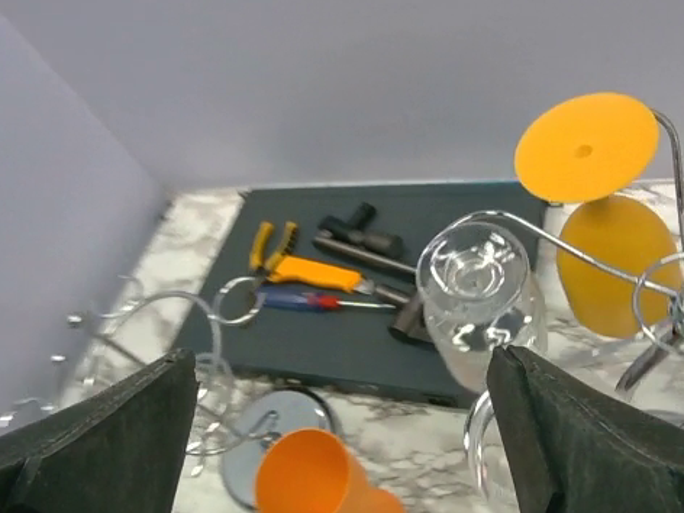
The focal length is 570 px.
forward reach from the fingertips to the orange cup @ (x=315, y=494) (cm) ... 10.3
the orange cup @ (x=315, y=494) left or right of hand ... left
